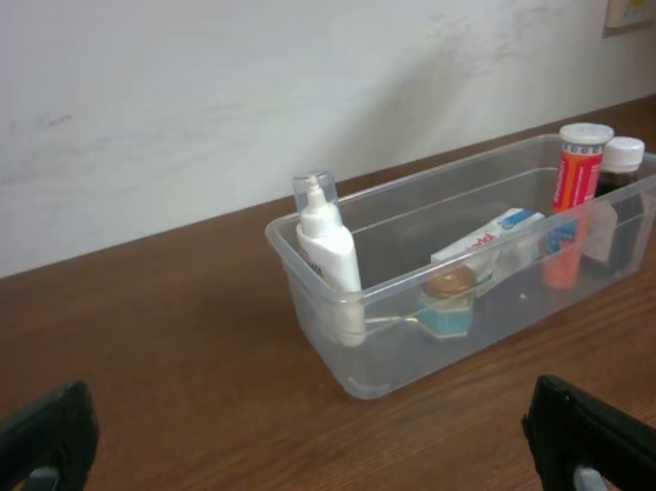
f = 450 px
[request] left shift needed to align gripper with the container near (x=417, y=213)?
[reply] no
[request] What's the along-axis gap between the gripper tips and the white bottle? Roughly is fine.
[reply] Estimated 9 inches.
[request] How far in front of the tool tip does the container near (x=417, y=213) sit along the gripper's axis, ignoring sideways offset? Roughly is fine.
[reply] Around 12 inches forward.
[request] Sighting down the gripper, is the white bottle within 1 inch of that line?
[reply] no
